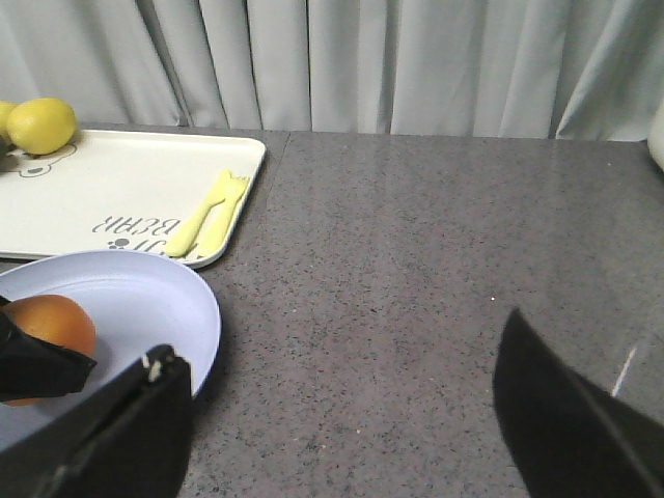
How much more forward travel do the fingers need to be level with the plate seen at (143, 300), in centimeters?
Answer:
28.9
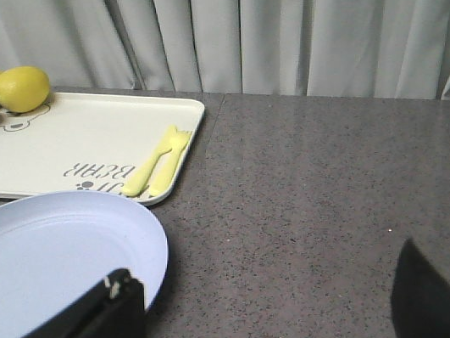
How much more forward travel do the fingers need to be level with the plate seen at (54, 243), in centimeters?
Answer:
27.8
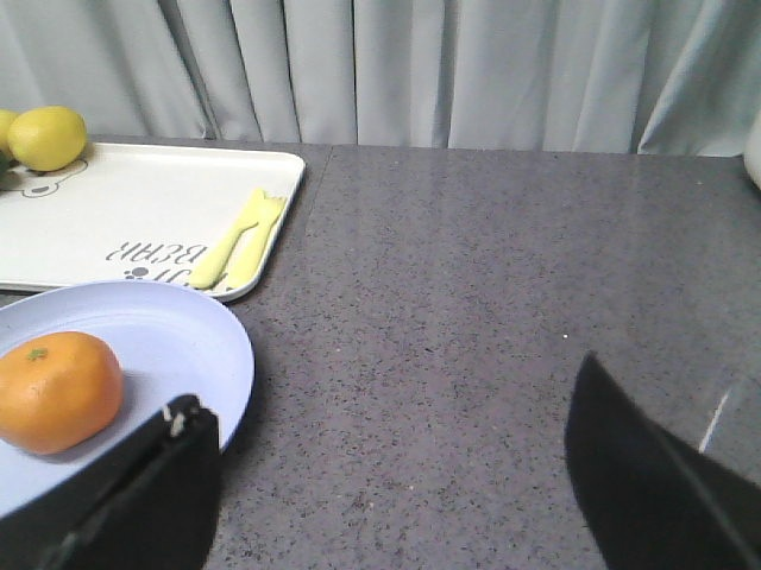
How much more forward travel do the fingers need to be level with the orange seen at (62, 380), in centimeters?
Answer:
19.3
